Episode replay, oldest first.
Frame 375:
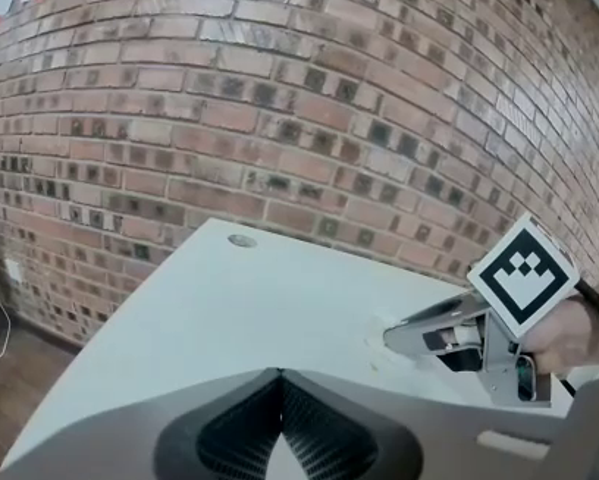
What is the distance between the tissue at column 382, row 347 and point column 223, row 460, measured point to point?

A string stretched from the tissue at column 382, row 347 to point column 223, row 460 would measure 24.2cm.

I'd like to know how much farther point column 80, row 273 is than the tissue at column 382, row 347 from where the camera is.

With the tissue at column 382, row 347 set to zero depth, point column 80, row 273 sits at 24.8cm.

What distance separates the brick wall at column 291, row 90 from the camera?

The scene depth at the brick wall at column 291, row 90 is 42.0cm.

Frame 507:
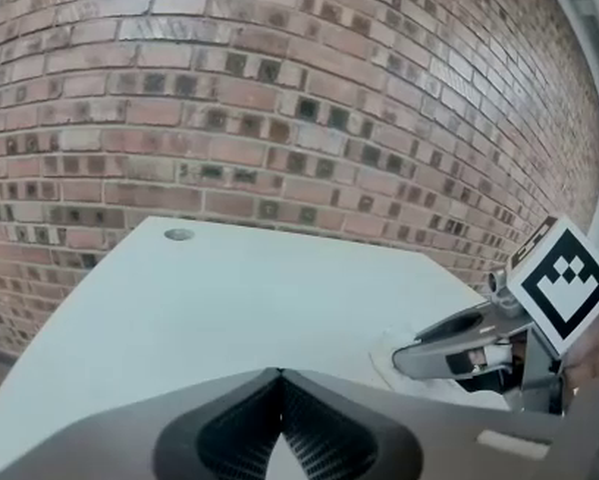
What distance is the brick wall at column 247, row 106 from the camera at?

The brick wall at column 247, row 106 appears at a camera distance of 42.4cm.

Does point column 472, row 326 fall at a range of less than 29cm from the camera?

yes

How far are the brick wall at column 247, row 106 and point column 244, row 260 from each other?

In the real scene, the brick wall at column 247, row 106 and point column 244, row 260 are separated by 32.4cm, point to point.

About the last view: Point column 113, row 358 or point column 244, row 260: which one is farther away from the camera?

Comparing how far point column 113, row 358 and point column 244, row 260 are from the camera, the farther is point column 244, row 260.

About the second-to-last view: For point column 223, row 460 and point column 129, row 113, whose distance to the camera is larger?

Of the pair point column 223, row 460 and point column 129, row 113, the one farther out is point column 129, row 113.

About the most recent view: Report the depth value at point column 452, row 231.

Seen from the camera, point column 452, row 231 lies at a depth of 72.9cm.

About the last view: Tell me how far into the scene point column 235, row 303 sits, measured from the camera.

From the lens, point column 235, row 303 is about 25.0cm away.

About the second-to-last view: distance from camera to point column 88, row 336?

Point column 88, row 336 lies at roughly 58.2cm from the camera.

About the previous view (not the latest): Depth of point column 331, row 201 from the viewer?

The z-distance from the camera to point column 331, row 201 is 51.1cm.

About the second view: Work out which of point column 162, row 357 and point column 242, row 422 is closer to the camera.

Between point column 242, row 422 and point column 162, row 357, the nearer to the camera turns out to be point column 242, row 422.

